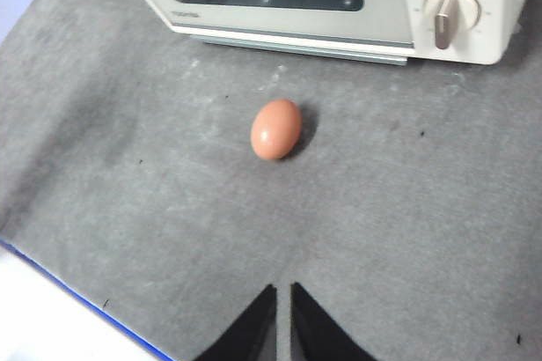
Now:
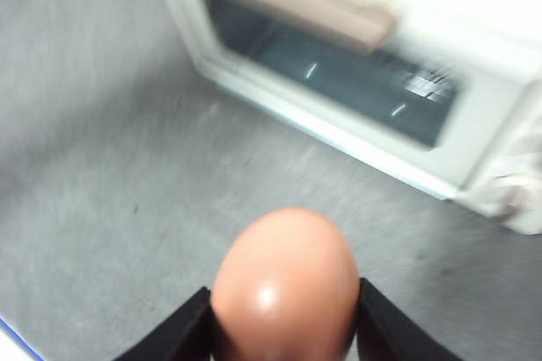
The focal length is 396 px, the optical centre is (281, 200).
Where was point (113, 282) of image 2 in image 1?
[128, 222]
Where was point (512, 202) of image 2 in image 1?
[438, 14]
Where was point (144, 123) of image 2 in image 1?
[141, 93]
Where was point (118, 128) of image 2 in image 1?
[121, 104]
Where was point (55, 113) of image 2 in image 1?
[75, 107]
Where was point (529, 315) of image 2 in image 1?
[516, 148]
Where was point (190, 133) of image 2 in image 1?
[177, 88]
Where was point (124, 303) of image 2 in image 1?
[137, 237]
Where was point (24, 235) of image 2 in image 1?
[59, 205]
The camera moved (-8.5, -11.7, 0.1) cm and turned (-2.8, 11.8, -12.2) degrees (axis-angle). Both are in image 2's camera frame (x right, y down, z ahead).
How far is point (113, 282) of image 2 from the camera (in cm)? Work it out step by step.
In image 1: (128, 222)
Lens distortion: small
Without the rotation = (128, 222) rotated by (2.8, -11.8, 12.2) degrees = (26, 158)
Shift in y = 158 − 282 = -124 px
Pixels from centre = 158 − 200 = -42 px
Depth = (focal length × move down − pixels from centre × move ahead) ÷ shift = (396 × (-11.7) − (-42) × 0.1) ÷ (-124) = (-4633.2 − (-4.2)) ÷ (-124) = -4629 ÷ (-124) = 37.3 cm
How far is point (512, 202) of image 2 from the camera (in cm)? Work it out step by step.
In image 1: (438, 14)
Lens distortion: small
Without the rotation = (438, 14) rotated by (2.8, -11.8, 12.2) degrees = (388, 31)
Shift in y = 31 − 202 = -171 px
Pixels from centre = 31 − 200 = -169 px
Depth = (focal length × move down − pixels from centre × move ahead) ÷ shift = (396 × (-11.7) − (-169) × 0.1) ÷ (-171) = (-4633.2 − (-16.9)) ÷ (-171) = -4616.3 ÷ (-171) = 27.0 cm
